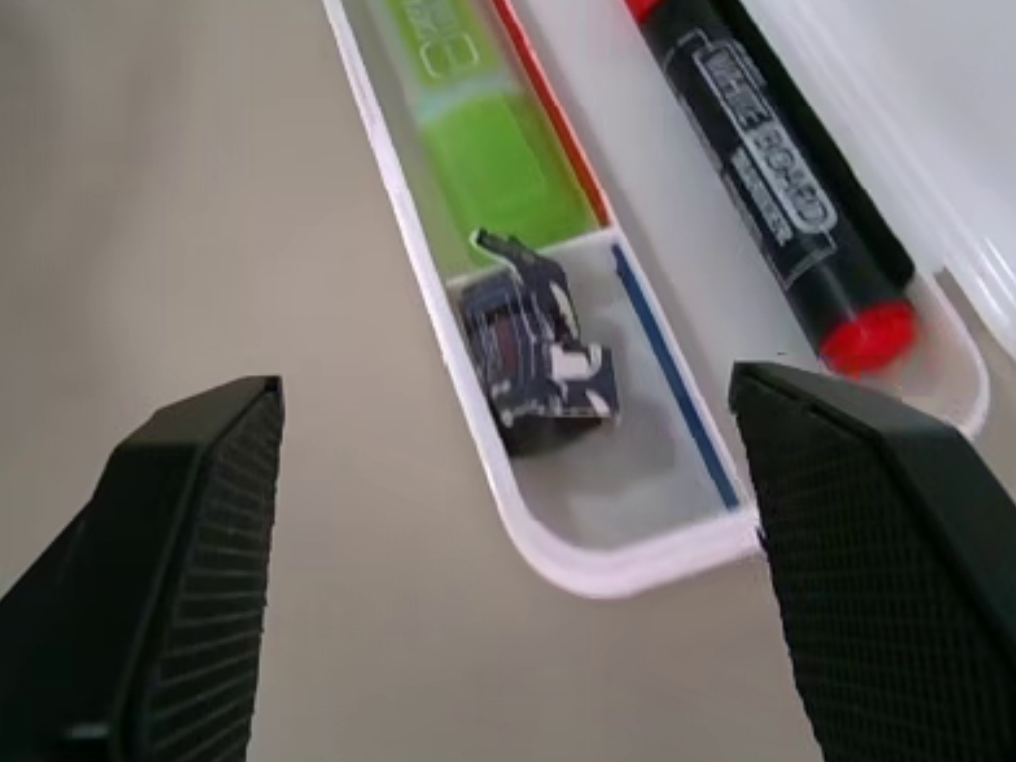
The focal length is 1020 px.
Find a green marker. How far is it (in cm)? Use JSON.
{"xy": [506, 177], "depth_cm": 19.9}
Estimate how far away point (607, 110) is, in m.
0.232
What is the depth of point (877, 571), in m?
0.073
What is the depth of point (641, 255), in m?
0.213
